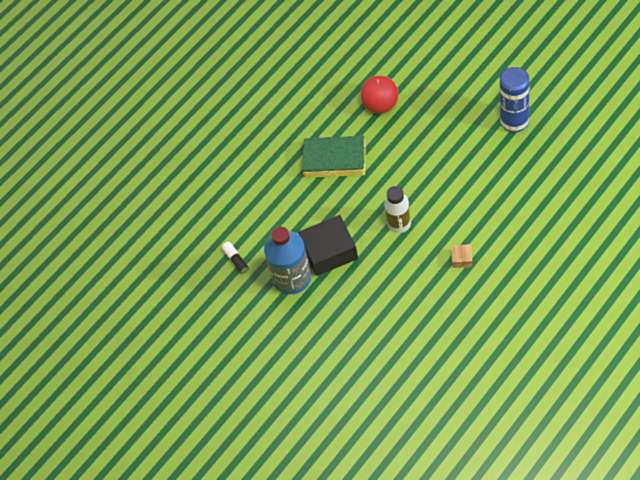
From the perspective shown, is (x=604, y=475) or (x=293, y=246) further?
(x=293, y=246)

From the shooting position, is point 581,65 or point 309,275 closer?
point 309,275

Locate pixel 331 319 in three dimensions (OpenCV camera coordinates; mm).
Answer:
(20, 138, 2415)

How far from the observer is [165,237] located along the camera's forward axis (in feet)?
8.358

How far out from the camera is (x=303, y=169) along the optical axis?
2.560 m

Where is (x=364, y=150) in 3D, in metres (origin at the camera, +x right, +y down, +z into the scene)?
(0.082, -0.165, 2.572)

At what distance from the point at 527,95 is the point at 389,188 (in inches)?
12.21

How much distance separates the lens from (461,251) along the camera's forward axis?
7.980 ft

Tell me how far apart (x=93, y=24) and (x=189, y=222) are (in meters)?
0.546

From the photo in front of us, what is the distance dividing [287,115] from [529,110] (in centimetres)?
45.6

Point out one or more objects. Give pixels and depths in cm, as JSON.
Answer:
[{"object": "battery", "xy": [235, 257], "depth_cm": 248.5}]

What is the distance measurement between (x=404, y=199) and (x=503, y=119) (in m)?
0.271

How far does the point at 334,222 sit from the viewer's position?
97.15 inches

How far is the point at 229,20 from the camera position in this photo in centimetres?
280.7

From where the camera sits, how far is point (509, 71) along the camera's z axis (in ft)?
8.153

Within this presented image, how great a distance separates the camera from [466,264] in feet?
7.970

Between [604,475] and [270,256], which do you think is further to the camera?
[270,256]

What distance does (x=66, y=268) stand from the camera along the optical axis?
2.538 metres
